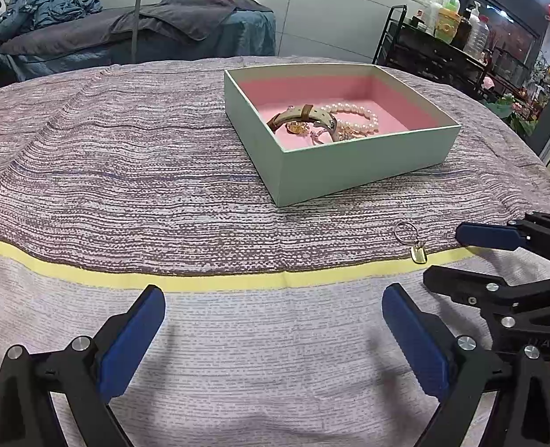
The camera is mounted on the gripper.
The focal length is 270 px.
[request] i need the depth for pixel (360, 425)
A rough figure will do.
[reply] 0.10 m
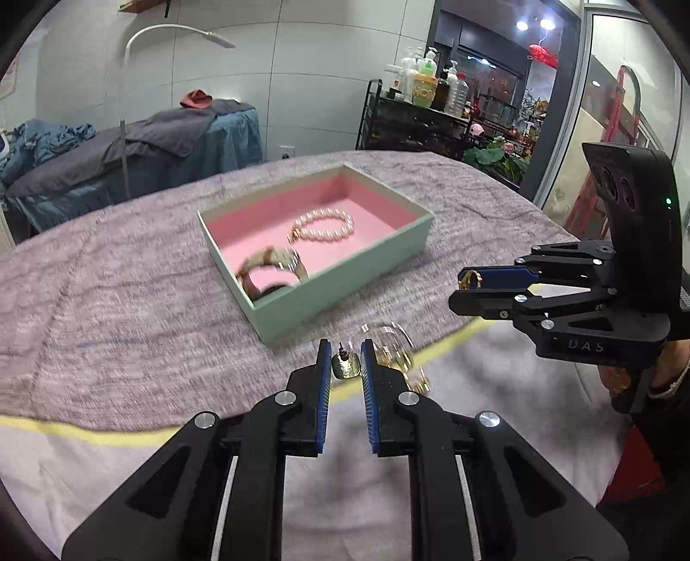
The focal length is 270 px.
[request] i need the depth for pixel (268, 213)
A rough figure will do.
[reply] 0.29 m
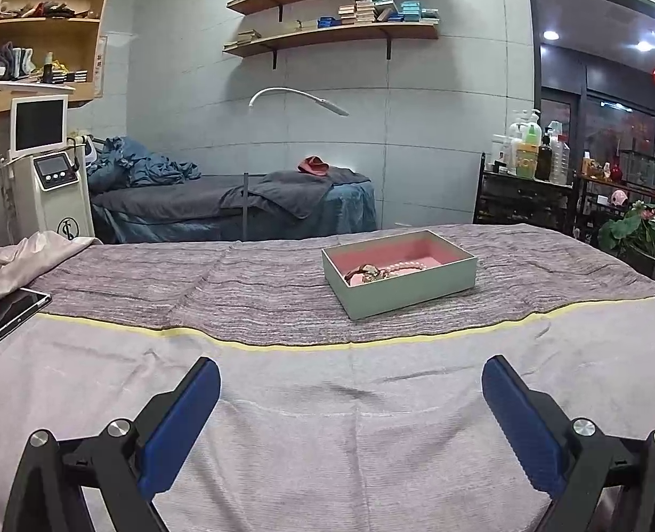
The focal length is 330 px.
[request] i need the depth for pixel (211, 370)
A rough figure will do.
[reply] 0.11 m
